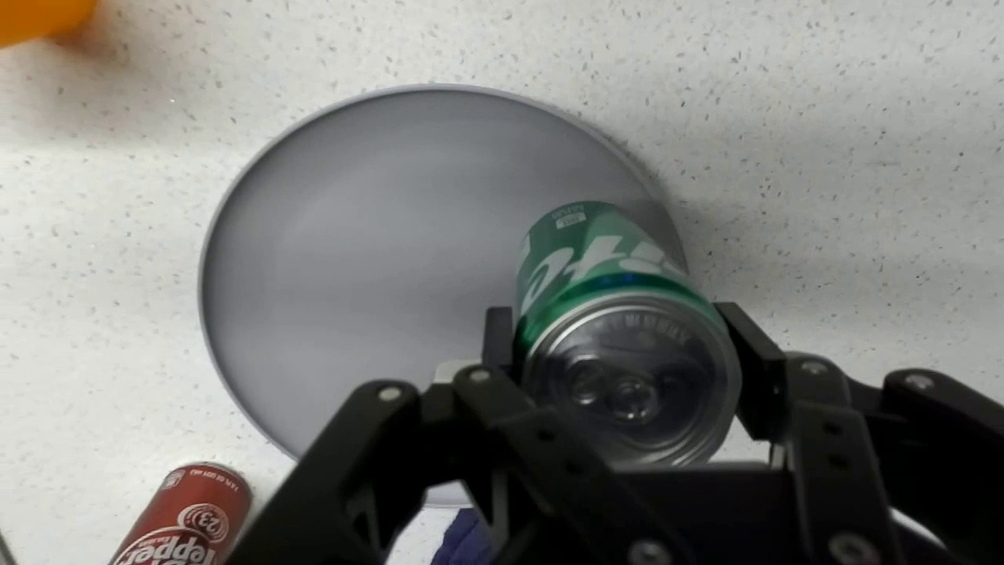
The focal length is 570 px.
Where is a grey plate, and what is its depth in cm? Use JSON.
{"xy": [378, 213], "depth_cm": 29.6}
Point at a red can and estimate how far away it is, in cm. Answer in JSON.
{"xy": [190, 523], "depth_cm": 33.0}
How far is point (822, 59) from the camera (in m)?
0.272
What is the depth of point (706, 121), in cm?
28.4
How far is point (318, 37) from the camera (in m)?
0.261
